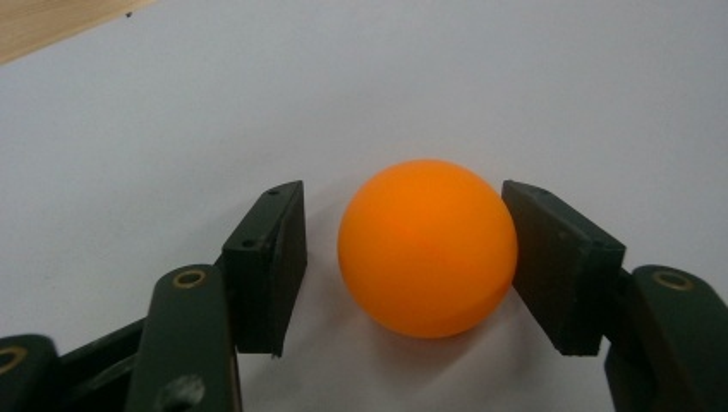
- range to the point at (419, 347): 0.10 meters
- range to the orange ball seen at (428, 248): 0.07 meters
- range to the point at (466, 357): 0.09 meters
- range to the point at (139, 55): 0.15 meters
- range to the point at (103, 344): 0.06 meters
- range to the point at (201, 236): 0.11 meters
